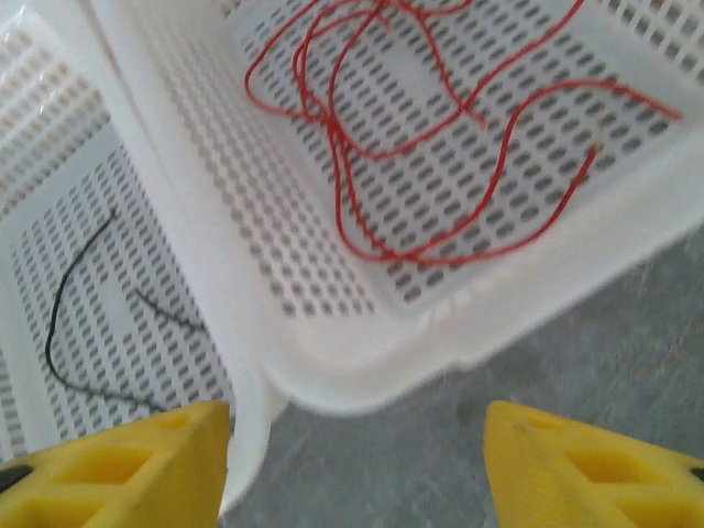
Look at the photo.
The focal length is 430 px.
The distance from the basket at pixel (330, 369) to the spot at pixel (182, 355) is 17.6cm.
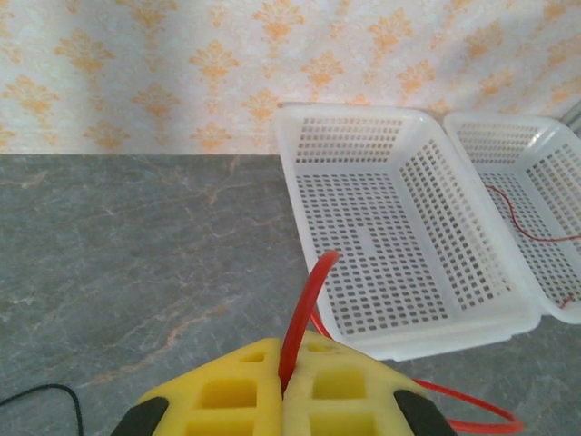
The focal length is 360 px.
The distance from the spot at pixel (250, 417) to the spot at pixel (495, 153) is 73.3cm.
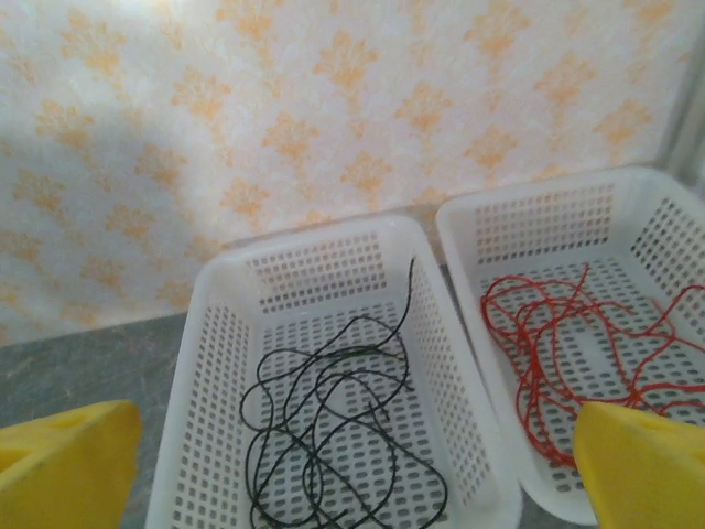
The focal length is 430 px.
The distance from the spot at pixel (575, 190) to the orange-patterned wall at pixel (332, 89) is 30.5cm.
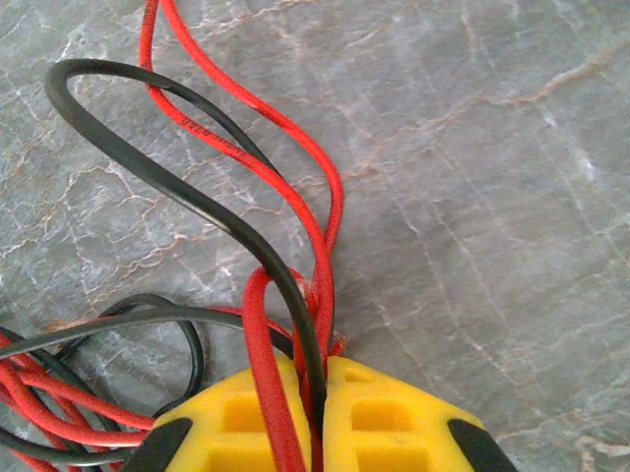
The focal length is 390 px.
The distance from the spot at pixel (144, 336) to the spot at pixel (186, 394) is 2.3cm.
